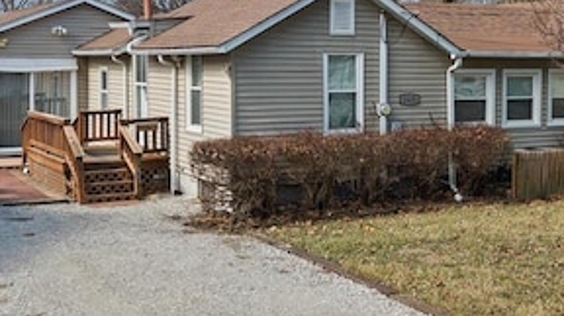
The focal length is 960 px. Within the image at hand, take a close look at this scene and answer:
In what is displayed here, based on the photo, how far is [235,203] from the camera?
44.9 feet

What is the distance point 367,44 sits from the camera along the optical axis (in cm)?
1604

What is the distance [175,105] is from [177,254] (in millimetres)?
6001

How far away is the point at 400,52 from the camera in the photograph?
16.4 metres

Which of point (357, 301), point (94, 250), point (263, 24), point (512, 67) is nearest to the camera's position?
point (357, 301)

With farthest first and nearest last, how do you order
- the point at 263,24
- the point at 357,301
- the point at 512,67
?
the point at 512,67
the point at 263,24
the point at 357,301

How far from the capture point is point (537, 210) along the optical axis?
14.4 meters

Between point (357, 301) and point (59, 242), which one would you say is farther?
point (59, 242)

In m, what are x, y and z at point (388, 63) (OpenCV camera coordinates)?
(1.81, -1.60, 16.25)

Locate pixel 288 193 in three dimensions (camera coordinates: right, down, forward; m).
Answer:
(0.11, 0.53, 14.54)

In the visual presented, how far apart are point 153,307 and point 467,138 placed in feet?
25.9

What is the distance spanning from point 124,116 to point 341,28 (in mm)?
6318

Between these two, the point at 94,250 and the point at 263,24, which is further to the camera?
the point at 263,24

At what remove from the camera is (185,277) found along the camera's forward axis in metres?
10.1

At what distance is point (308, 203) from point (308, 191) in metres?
0.19

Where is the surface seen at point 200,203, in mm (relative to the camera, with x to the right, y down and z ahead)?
(-1230, 693, 15092)

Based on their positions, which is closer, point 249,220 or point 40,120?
point 249,220

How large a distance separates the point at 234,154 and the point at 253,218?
96 centimetres

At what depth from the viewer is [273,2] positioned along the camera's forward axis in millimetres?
15791

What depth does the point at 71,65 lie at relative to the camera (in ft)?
74.6

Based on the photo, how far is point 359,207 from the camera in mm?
14518

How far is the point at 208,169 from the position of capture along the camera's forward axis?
1432 centimetres

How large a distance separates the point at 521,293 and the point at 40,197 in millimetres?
9435
